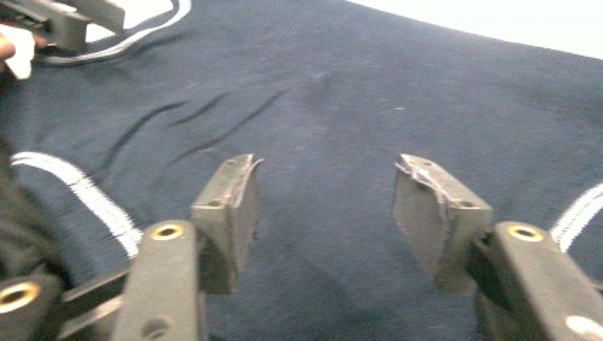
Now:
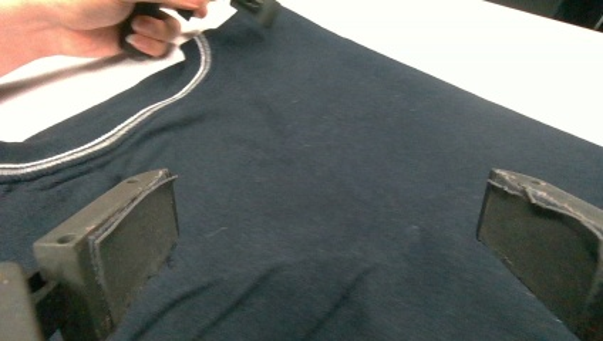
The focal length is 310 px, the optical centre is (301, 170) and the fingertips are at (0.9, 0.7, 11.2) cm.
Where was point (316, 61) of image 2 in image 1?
[269, 3]
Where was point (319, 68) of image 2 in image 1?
[270, 6]
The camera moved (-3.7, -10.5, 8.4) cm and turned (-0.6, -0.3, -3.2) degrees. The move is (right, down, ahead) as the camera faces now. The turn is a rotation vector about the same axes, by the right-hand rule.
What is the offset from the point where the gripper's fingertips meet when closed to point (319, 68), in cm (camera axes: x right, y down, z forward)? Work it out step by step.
In image 1: (270, 6)
Lens distortion: small
With the camera's turn undone = (270, 6) rotated by (0.6, 0.3, 3.2) degrees = (281, 0)
Disparity in y = 0 - 68 = -68 px
Pixels from centre = 0 - 170 = -170 px
Depth = (focal length · move down - pixels from centre · move ahead) / disparity = (310 · (-10.5) - (-170) · 8.4) / (-68) = (-3255 - (-1428)) / (-68) = -1827 / (-68) = 26.9 cm
Right of the camera = (x - centre x) · depth / focal length = (319 - 301) · 26.9 / 310 = 1.6 cm
Down from the camera = (y - centre y) · depth / focal length = (68 - 170) · 26.9 / 310 = -8.9 cm
Offset = (right, down, depth) - fingertips = (1.6, -8.9, 26.9) - (0.9, 0.7, 11.2) = (0.7, -9.6, 15.7) cm
Would the fingertips close on that exact spot? no
